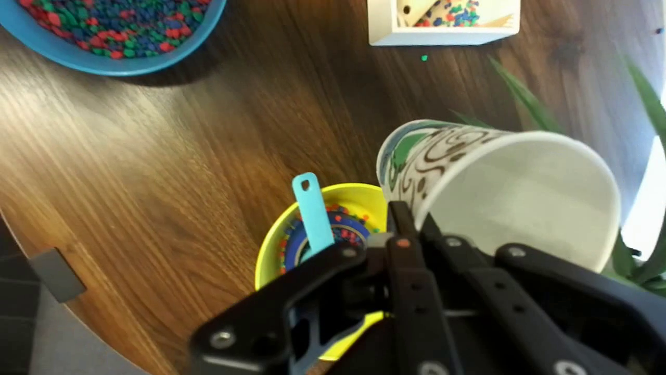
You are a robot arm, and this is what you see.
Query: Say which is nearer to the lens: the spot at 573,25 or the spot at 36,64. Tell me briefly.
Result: The spot at 36,64, by the look of it.
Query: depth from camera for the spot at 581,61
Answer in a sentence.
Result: That's 47.4 centimetres.
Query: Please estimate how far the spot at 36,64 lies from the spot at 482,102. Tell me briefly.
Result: Approximately 44.4 centimetres.
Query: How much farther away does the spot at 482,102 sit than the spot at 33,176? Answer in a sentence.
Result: I'd say 10.6 centimetres.
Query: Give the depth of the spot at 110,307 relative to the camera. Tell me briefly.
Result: 37.6 centimetres, roughly.
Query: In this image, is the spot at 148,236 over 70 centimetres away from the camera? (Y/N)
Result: N.
